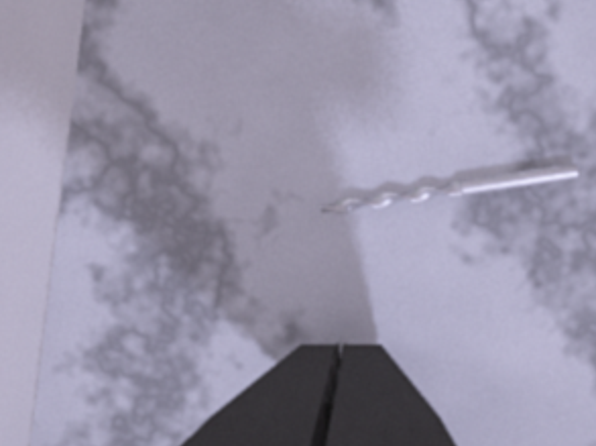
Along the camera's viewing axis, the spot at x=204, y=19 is 140 millimetres out.
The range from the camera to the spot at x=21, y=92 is 152 millimetres.
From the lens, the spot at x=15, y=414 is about 169 millimetres away.
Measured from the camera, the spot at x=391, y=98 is 138 millimetres away.
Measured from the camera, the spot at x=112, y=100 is 147 millimetres away.
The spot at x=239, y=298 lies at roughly 152 millimetres from the camera.
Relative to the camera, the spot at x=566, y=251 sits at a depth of 139 millimetres.
